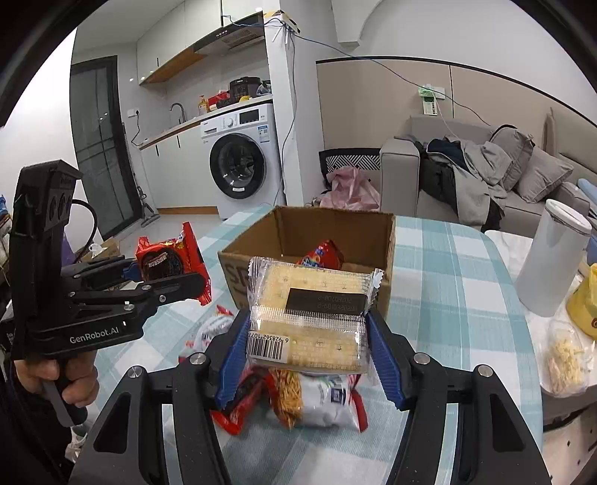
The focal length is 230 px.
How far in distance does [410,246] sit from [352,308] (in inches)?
14.62

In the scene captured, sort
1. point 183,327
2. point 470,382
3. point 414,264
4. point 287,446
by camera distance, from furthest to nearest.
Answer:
point 414,264
point 183,327
point 287,446
point 470,382

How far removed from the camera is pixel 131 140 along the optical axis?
5.831ft

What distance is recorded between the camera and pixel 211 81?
1.70 meters

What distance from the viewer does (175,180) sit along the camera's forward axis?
2.03 metres

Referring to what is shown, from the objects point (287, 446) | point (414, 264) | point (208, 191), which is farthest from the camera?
point (208, 191)

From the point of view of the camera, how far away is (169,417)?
0.18 metres

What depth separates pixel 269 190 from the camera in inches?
62.69

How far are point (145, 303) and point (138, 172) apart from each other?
2.89 metres

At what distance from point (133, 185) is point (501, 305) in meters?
3.07

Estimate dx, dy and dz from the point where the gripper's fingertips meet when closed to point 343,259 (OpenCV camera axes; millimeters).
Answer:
(58, -34, 253)

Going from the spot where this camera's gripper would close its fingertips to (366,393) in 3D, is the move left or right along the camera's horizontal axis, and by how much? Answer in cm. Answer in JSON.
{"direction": "right", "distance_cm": 6.0}

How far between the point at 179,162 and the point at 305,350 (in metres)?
2.41

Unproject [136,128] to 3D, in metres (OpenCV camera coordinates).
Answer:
(-2.013, -1.511, 1.768)

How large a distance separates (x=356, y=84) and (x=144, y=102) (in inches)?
94.86

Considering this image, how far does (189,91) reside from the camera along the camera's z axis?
1.83 metres

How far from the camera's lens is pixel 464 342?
231 mm

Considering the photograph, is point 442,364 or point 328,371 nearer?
point 328,371

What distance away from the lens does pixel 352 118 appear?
1.58 m

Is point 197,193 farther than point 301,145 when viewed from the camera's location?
Yes

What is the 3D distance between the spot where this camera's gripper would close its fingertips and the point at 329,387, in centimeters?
8.4

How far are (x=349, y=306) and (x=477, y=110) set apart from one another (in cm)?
199.2

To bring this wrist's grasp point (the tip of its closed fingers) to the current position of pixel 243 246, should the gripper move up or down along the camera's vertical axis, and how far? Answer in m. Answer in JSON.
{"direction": "up", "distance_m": 0.053}

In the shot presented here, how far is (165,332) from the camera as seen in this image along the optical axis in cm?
28.9

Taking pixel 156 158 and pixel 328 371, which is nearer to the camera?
pixel 328 371

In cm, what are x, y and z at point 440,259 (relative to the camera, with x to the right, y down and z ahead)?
(25.0, 0.2, 38.0)

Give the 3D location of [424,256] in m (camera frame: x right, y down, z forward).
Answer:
(0.218, -0.003, 0.391)
